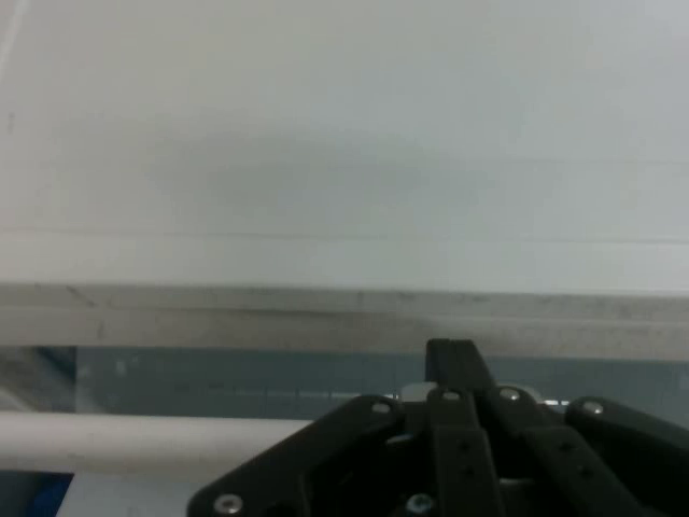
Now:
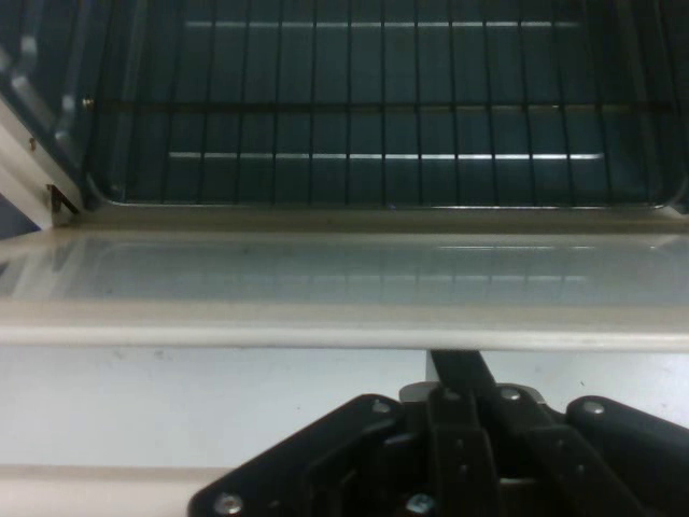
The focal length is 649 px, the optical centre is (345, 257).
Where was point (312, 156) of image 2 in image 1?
[331, 393]
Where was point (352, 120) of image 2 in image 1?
[368, 359]
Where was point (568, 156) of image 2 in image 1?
[562, 402]
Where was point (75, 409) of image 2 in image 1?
out of view
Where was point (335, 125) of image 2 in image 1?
[352, 363]
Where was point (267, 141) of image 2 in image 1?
[292, 378]
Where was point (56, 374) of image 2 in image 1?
out of view
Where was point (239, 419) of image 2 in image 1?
out of view
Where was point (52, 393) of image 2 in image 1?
out of view
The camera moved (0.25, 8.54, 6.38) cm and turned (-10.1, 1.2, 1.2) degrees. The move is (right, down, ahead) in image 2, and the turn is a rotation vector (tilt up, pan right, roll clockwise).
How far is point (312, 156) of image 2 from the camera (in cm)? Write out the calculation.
Match in image 1: (331, 393)
Lens distortion: small
Corrected for the turn = (331, 393) rotated by (10.1, -1.2, -1.2) degrees = (319, 277)
Disparity in y = 277 − 156 = 121 px
Pixels from centre = 277 − 257 = 20 px
Depth = (focal length × move down − pixels from centre × move ahead) ÷ disparity = (649 × 8.54 − 20 × 6.38) ÷ 121 = (5542.46 − 127.6) ÷ 121 = 5414.86 ÷ 121 = 44.8 cm
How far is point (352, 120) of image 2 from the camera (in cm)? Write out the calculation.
Match in image 1: (368, 359)
Lens distortion: small
Corrected for the turn = (368, 359) rotated by (10.1, -1.2, -1.2) degrees = (355, 243)
Disparity in y = 243 − 120 = 123 px
Pixels from centre = 243 − 257 = -14 px
Depth = (focal length × move down − pixels from centre × move ahead) ÷ disparity = (649 × 8.54 − (-14) × 6.38) ÷ 123 = (5542.46 − (-89.32)) ÷ 123 = 5631.78 ÷ 123 = 45.8 cm
